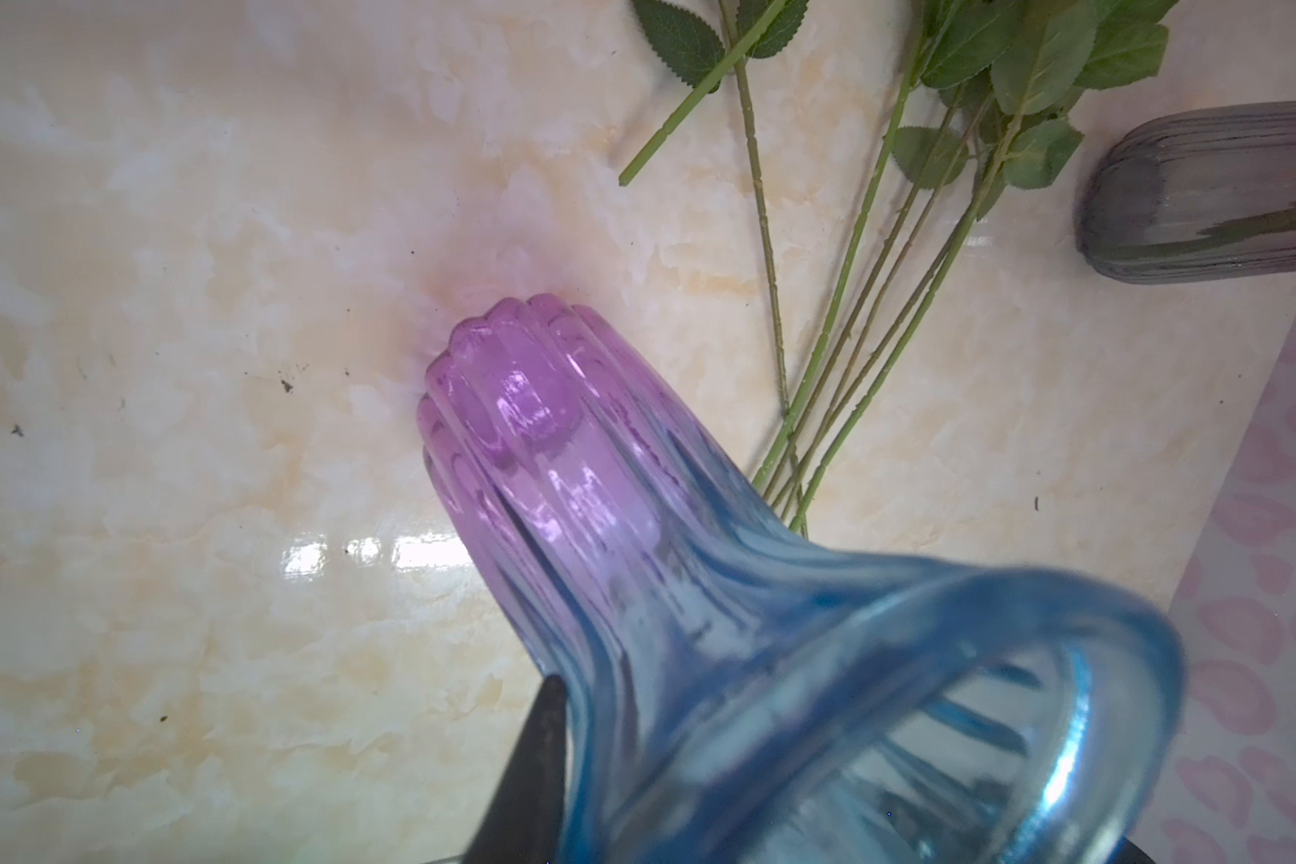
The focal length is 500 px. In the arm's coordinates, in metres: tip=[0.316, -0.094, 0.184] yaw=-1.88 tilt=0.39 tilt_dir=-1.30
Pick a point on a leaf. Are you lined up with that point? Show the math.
Leaf: at (1130, 44)
Where the gripper would land: (474, 436)
Error right in the image ~ 0.338 m
Error up in the image ~ 0.184 m
Image right, in the arm's axes = (cos(yaw), sin(yaw)) = (cos(-1.88), sin(-1.88)) = (-0.304, -0.953)
Image up, in the arm's axes = (-sin(yaw), cos(yaw)) = (0.953, -0.304)
Move = error right * image right + error up * image up = 0.338 * (-0.304, -0.953) + 0.184 * (0.953, -0.304) = (0.073, -0.378) m
New position = tip + move = (0.316, -0.094) + (0.073, -0.378) = (0.389, -0.472) m
Length of the move = sqrt(0.073**2 + (-0.378)**2) = 0.385 m
Lined up (within 0.02 m)? 0.385 >= 0.02, so no
